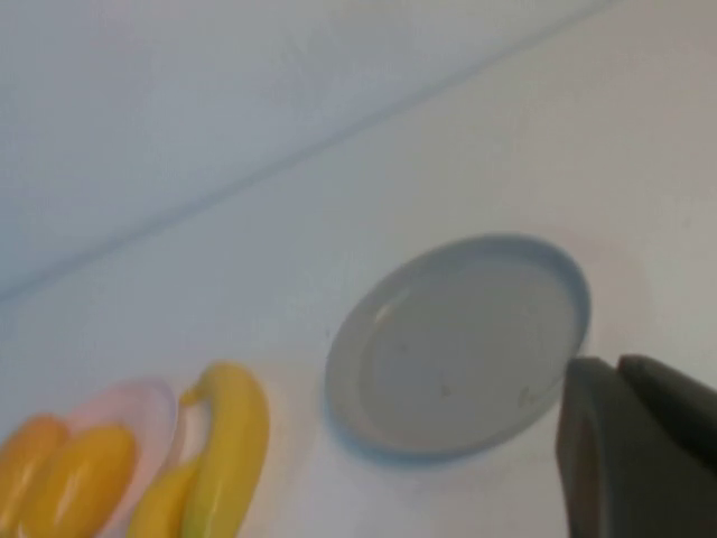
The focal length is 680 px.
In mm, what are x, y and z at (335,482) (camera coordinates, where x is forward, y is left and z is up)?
(435, 13, -127)

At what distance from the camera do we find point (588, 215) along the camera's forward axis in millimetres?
497

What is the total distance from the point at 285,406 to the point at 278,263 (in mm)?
211

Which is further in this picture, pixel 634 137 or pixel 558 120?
pixel 558 120

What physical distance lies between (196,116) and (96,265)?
0.896ft

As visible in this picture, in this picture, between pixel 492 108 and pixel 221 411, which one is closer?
pixel 221 411

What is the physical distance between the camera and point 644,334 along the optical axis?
0.395 metres

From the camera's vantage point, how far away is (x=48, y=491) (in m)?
0.491

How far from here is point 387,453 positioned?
1.383 feet

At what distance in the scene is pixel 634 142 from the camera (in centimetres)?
53.2

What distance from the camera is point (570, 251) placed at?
0.479 metres

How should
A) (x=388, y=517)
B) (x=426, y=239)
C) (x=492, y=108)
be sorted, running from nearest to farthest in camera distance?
(x=388, y=517) → (x=426, y=239) → (x=492, y=108)

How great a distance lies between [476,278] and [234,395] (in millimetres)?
200

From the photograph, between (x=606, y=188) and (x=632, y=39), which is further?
(x=632, y=39)

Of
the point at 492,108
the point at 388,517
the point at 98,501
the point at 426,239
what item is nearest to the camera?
the point at 388,517

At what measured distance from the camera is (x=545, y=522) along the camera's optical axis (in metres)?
0.344

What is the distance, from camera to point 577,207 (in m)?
0.511

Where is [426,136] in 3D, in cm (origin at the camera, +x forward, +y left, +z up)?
(73.2, -7.5, 15.9)

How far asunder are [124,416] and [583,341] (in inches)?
16.17

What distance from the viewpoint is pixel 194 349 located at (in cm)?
65.4

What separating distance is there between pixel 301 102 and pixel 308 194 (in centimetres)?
11.3

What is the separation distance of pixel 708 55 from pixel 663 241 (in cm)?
22.6

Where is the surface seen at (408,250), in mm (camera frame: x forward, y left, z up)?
(588, -45, 29)
